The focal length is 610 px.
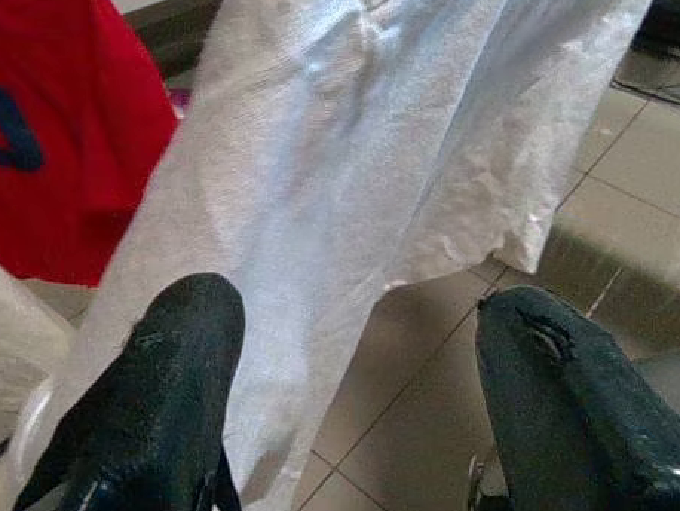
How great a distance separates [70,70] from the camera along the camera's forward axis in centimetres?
44.3

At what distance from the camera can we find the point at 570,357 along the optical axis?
0.245 feet

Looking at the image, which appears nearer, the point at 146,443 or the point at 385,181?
the point at 146,443

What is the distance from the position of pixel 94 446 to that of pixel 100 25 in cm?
42.4

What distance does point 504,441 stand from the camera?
93 mm

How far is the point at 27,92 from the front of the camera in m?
0.459

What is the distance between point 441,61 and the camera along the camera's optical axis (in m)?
0.241

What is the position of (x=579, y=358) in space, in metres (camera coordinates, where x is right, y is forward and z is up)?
(0.029, 0.074, -0.012)

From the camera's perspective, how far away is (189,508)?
0.069 meters

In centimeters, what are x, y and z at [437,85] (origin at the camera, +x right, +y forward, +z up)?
(4.0, 25.0, 6.9)

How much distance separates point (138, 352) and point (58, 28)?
42.6 cm

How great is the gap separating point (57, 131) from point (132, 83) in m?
0.089

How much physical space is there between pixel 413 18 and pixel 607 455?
16.9 centimetres

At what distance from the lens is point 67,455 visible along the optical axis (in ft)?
0.201

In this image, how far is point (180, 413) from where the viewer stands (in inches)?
2.58

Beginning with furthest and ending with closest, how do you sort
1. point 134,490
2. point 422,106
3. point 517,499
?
point 422,106 > point 517,499 > point 134,490

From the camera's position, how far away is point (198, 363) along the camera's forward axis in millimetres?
74

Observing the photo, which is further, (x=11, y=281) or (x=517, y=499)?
(x=11, y=281)

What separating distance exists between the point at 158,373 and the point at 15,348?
1.389 feet

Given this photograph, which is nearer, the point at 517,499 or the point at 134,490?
the point at 134,490

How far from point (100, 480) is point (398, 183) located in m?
0.221

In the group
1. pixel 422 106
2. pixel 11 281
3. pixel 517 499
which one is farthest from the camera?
pixel 11 281

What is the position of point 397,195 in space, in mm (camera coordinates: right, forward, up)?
(25, 268, 26)
